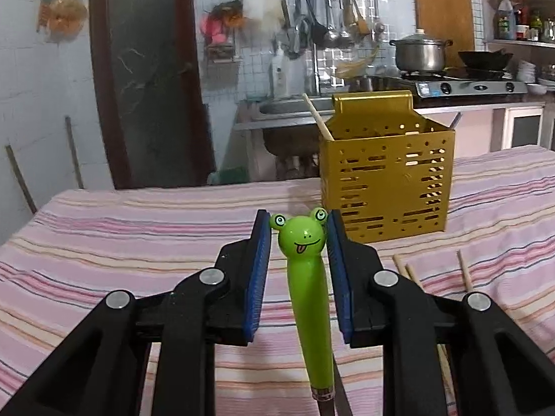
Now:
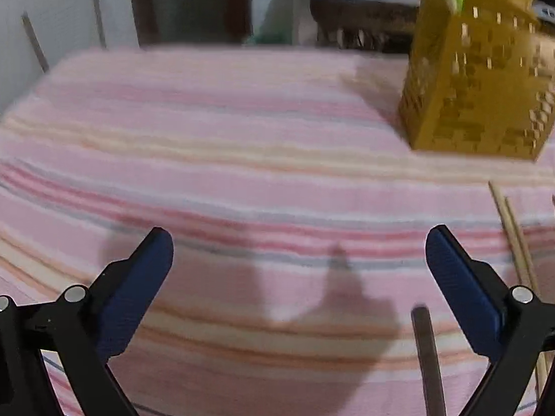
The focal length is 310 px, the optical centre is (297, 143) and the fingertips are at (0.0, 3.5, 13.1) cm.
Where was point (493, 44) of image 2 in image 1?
[367, 154]
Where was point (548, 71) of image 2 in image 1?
[425, 160]
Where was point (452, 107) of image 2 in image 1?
[350, 208]
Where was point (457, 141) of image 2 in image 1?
[363, 232]
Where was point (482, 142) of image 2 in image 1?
[385, 228]
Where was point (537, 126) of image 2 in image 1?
[432, 203]
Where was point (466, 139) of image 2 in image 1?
[370, 228]
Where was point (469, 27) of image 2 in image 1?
[343, 148]
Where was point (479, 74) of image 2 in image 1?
[362, 179]
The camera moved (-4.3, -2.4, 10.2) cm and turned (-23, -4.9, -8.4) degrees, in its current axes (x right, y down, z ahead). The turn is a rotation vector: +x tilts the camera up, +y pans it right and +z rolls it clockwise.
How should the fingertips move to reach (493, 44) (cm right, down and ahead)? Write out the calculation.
Match in image 1: (367, 154)
Lens distortion: too large to triangulate
Depth by eye ≈ 19.5 cm
Right of the camera ≈ 15.1 cm
Down from the camera ≈ -7.7 cm
From the fingertips = (right, down, depth) - fingertips = (15.1, -7.7, 19.5) - (0.0, 3.5, 13.1) = (15.1, -11.2, 6.4) cm
Between the fingers? no
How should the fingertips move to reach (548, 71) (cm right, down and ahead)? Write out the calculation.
Match in image 1: (425, 160)
Lens distortion: too large to triangulate
Depth by eye ≈ 19.9 cm
Right of the camera ≈ 22.0 cm
Down from the camera ≈ -6.3 cm
From the fingertips = (right, down, depth) - fingertips = (22.0, -6.3, 19.9) - (0.0, 3.5, 13.1) = (22.0, -9.8, 6.8) cm
Between the fingers? no
